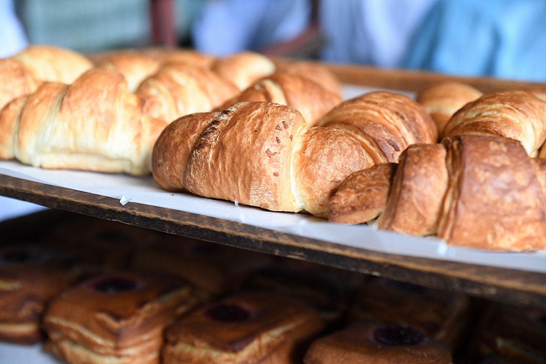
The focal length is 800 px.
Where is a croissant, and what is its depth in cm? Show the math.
Pixel: (255, 157)
Endpoints: (154, 150), (366, 165)
Span in the image = √((366 − 154)² + (165 − 150)²) = 213 px
Real span ≈ 12.5 cm
Depth = focal length × real span / span in the image = 800 × 12.5 / 213 = 46.9 cm
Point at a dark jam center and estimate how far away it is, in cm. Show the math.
Pixel: (397, 335)
Endpoints: (373, 334), (424, 338)
Span in the image = √((424 − 373)² + (338 − 334)²) = 51 px
Real span ≈ 3.4 cm
Depth = focal length × real span / span in the image = 800 × 3.4 / 51 = 53.3 cm
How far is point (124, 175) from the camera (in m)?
0.55
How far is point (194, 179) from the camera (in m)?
0.48
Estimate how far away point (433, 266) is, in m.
0.39
